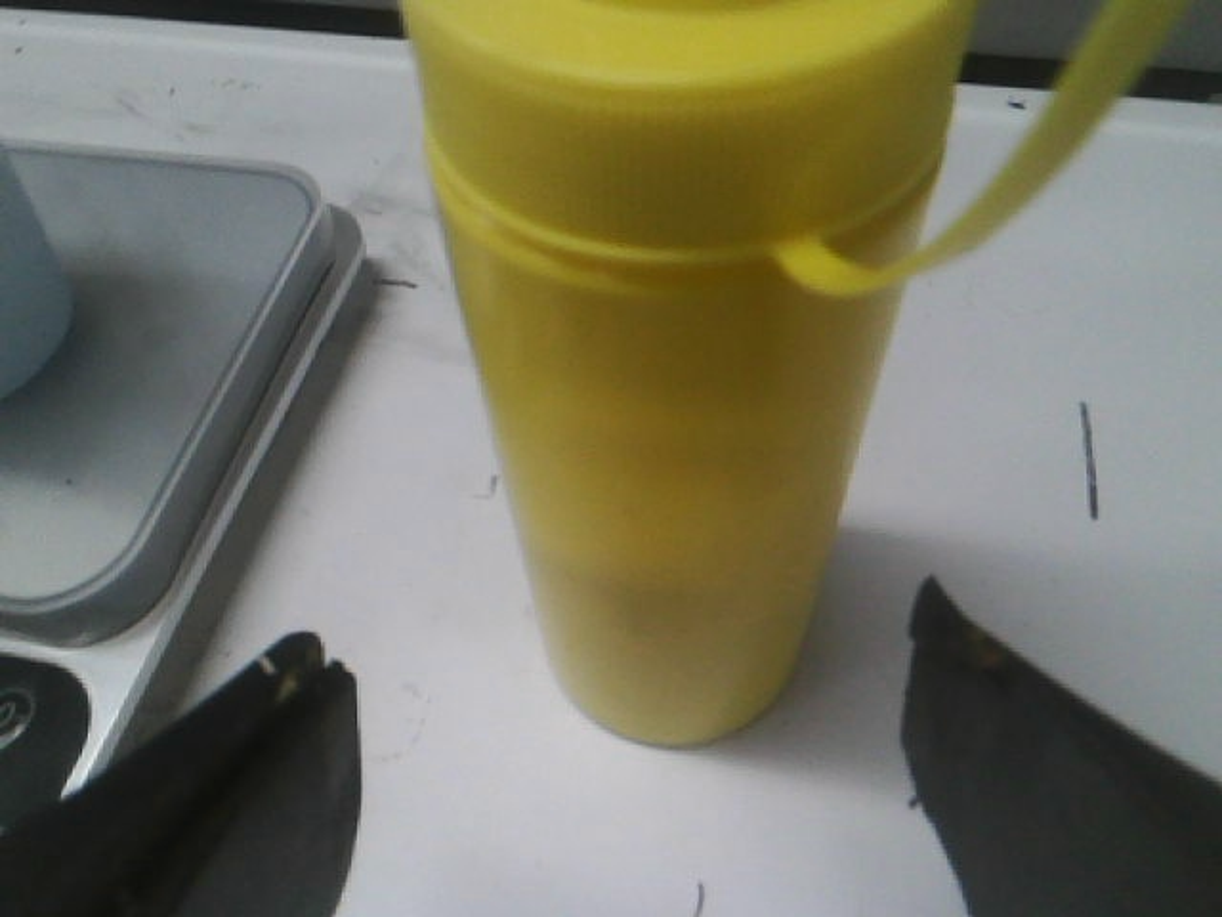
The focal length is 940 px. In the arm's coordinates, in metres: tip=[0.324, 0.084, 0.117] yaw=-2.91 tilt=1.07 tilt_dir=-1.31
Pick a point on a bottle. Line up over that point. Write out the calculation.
Bottle: pixel (678, 363)
Spot straight below the gripper: (659, 907)
Error right in the image ≈ 0.008 m
Error up in the image ≈ 0.024 m
Image right, in the arm's axes = (cos(yaw), sin(yaw)) = (cos(-2.91), sin(-2.91)) = (-0.973, -0.230)
Image up, in the arm's axes = (-sin(yaw), cos(yaw)) = (0.230, -0.973)
Move = error right * image right + error up * image up = 0.008 * (-0.973, -0.230) + 0.024 * (0.230, -0.973) = (-0.002, -0.025) m
Target = tip + move = (0.324, 0.084) + (-0.002, -0.025) = (0.322, 0.059) m
Length of the move = sqrt((-0.002)^2 + (-0.025)^2) = 0.025 m
Lined up already (within 0.02 m)? 0.025 >= 0.02, so no
